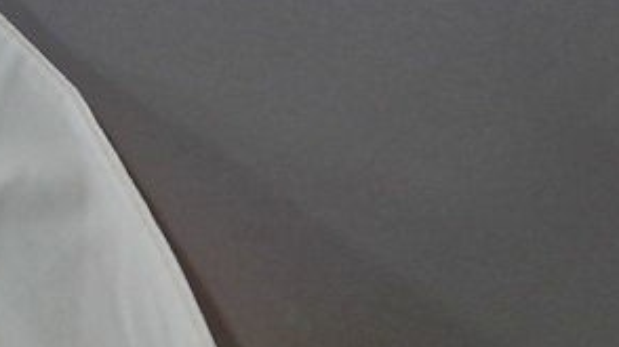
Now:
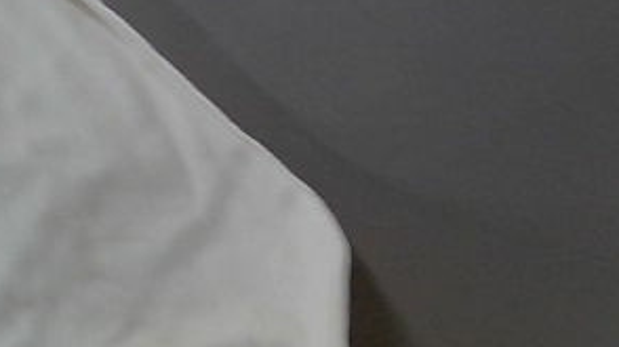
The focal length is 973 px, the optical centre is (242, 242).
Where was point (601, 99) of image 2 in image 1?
out of view
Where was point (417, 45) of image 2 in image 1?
out of view
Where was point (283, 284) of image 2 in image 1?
out of view
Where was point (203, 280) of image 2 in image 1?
out of view
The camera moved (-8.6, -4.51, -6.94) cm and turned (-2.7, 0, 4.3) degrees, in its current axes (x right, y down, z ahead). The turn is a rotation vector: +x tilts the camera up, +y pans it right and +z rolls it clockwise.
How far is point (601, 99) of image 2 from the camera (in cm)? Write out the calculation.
In image 1: out of view, so can't triangulate
Estimated depth ≈ 27.8 cm
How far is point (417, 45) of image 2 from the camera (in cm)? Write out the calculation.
In image 1: out of view, so can't triangulate
Estimated depth ≈ 29.4 cm
